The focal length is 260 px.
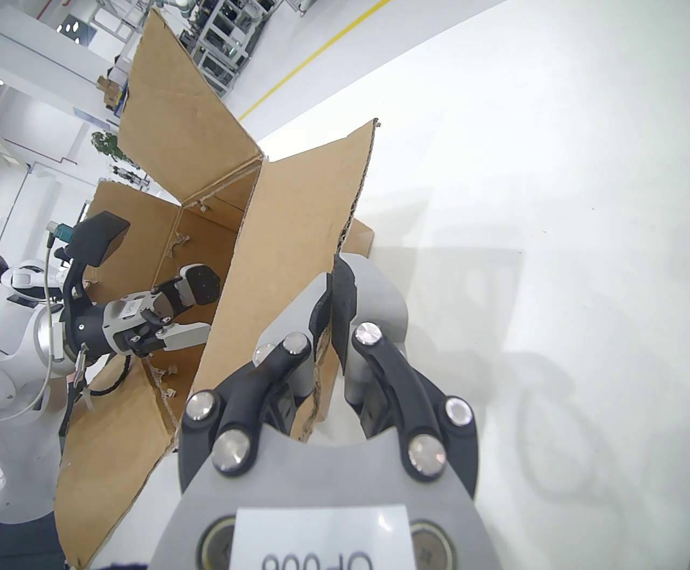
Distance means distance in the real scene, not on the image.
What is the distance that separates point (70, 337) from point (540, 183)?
18.24 inches

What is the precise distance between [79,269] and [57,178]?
727.9 centimetres

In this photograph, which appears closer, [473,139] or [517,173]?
[517,173]

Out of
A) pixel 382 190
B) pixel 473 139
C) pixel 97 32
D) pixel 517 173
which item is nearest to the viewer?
pixel 517 173

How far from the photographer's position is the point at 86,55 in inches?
171.17

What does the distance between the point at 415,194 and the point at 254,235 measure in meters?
0.19

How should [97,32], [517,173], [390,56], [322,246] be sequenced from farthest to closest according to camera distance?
[97,32], [390,56], [517,173], [322,246]

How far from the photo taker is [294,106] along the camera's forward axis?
85.22 inches

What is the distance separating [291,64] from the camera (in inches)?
98.50

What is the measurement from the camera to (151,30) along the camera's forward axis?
183 millimetres

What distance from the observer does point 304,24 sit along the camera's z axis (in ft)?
8.52

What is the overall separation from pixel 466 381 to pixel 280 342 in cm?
18.2

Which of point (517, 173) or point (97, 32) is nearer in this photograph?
point (517, 173)

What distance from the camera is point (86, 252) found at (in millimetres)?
232

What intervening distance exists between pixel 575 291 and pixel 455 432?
0.18 metres

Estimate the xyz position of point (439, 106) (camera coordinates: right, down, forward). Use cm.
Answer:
(12.8, -20.7, 29.9)

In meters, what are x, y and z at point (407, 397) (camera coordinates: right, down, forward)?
(0.019, 0.031, 0.067)

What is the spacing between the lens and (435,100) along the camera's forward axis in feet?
1.00

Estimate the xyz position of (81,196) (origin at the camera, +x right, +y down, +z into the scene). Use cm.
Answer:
(-519.8, -169.1, 507.9)

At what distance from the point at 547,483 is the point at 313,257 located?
0.684ft

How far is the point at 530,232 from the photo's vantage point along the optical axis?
0.20 metres

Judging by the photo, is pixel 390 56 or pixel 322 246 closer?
pixel 322 246

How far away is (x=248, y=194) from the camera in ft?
1.01
